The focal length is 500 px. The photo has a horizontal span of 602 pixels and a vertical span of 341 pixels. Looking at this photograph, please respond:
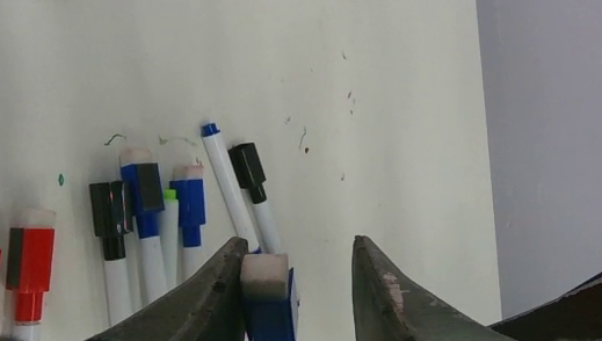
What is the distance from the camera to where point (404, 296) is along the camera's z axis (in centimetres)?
9.6

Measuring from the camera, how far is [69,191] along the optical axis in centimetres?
20.7

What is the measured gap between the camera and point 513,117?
0.667 m

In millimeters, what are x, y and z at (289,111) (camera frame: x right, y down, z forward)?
(-7, -37, 322)

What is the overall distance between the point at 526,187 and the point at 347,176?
39.9cm

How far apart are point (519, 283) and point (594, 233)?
4.71 inches

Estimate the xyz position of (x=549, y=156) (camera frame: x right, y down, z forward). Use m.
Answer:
(0.321, -0.019, 0.643)

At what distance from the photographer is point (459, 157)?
21.40 inches

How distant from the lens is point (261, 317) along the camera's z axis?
12.6cm

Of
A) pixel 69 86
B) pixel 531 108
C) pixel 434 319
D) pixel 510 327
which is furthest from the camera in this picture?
pixel 531 108

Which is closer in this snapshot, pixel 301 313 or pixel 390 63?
pixel 301 313

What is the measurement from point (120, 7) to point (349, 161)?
7.76 inches

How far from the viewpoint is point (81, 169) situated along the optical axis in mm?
212

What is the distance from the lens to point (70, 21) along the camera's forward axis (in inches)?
8.38

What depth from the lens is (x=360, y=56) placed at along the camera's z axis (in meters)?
0.394

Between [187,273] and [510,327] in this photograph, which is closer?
[510,327]

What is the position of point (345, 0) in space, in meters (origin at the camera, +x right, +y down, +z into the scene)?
(0.034, -0.129, 0.384)

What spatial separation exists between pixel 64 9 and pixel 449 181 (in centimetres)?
40.3

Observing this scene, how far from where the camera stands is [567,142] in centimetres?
62.8

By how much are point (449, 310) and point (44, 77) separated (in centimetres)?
18.4

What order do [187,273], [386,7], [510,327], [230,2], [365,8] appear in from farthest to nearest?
1. [386,7]
2. [365,8]
3. [230,2]
4. [187,273]
5. [510,327]

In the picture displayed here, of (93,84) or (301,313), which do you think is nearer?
(93,84)

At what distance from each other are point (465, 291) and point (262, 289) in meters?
0.460
